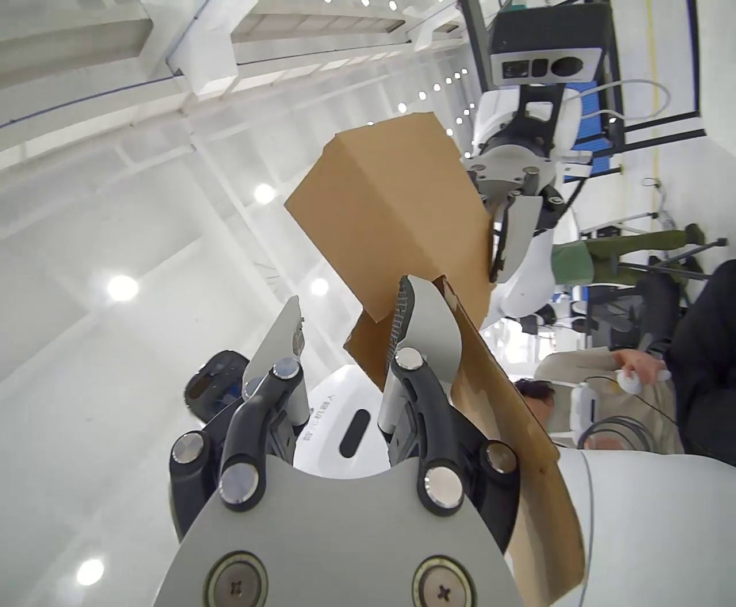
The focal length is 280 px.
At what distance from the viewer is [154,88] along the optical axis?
2600 mm

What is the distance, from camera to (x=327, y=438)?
361 millimetres

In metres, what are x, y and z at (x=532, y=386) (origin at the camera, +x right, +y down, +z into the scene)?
(0.672, 0.342, 1.001)

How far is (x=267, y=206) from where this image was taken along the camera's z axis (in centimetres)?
378.5

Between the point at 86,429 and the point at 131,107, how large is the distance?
342.1cm

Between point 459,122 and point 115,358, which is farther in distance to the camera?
point 459,122

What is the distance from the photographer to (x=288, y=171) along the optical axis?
13.040 ft

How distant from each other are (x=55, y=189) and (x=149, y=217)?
0.817 metres

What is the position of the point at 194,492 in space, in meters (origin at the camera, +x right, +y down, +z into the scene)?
(-0.037, 0.047, 0.063)

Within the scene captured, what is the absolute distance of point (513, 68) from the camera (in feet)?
0.551

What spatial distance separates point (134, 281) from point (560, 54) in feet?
12.316

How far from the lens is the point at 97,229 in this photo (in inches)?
107.97

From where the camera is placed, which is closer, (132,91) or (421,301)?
(421,301)

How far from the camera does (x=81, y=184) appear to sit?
2.626 meters

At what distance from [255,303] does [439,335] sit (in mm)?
3910

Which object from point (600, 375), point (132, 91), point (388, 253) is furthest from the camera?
point (132, 91)

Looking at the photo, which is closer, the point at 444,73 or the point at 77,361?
the point at 77,361

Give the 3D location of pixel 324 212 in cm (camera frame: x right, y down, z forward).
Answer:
(-1.6, -4.3, 14.4)

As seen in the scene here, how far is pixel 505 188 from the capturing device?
20.7 cm

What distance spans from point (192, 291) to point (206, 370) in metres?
3.237

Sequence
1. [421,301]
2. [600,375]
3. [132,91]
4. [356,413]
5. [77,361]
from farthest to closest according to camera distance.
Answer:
[77,361]
[132,91]
[600,375]
[356,413]
[421,301]

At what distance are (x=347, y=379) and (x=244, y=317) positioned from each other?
354.6 centimetres

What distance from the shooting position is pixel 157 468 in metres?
3.264
